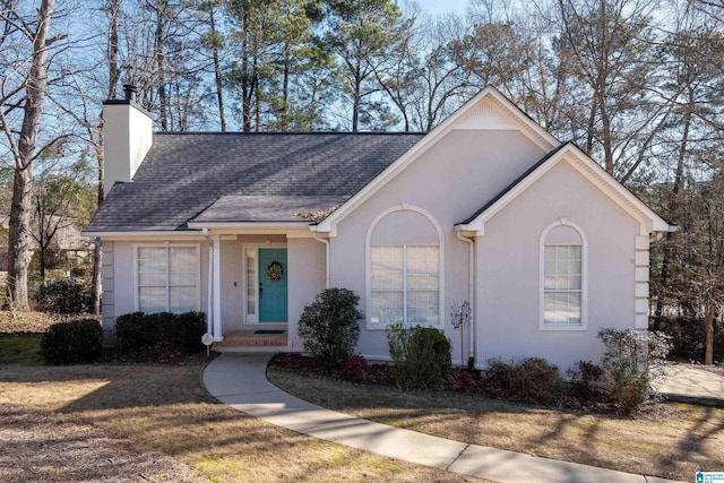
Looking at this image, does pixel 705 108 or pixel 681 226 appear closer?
pixel 705 108

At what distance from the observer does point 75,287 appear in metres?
18.5

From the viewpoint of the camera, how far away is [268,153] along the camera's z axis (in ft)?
46.9

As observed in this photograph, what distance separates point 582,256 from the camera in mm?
9266

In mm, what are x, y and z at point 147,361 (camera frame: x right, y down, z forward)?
(-4642, 2596, 10258)

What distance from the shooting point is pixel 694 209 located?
17156 mm

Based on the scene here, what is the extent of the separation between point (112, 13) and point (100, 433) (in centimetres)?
1682

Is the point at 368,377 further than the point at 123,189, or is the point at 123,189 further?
the point at 123,189

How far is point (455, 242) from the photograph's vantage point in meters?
9.83

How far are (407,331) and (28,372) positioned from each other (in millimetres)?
7388

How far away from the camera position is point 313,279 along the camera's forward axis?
10.6 meters

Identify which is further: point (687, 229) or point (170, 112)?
point (170, 112)

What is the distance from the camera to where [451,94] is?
87.4 ft

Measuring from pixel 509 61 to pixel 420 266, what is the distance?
17028mm

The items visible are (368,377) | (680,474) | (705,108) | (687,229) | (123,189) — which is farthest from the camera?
(687,229)

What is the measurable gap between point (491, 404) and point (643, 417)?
8.25 ft

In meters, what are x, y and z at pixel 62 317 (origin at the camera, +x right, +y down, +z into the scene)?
(-10.64, 2.69, 16.84)

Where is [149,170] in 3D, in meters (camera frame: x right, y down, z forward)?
(-6.02, -2.02, 13.45)

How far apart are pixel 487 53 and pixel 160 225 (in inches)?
769

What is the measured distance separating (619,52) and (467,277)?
14673 mm

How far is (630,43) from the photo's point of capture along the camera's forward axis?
18078mm

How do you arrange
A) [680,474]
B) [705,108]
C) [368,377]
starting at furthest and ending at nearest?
1. [705,108]
2. [368,377]
3. [680,474]

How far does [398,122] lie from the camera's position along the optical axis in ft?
90.4
